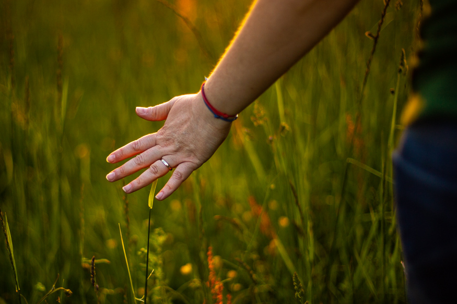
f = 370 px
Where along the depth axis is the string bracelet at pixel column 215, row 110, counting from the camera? 20 in.
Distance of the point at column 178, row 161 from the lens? 22 in.
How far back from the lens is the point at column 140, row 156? 22 in.
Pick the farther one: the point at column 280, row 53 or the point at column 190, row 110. The point at column 190, row 110.
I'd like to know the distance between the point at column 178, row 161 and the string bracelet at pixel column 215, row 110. 4 in.
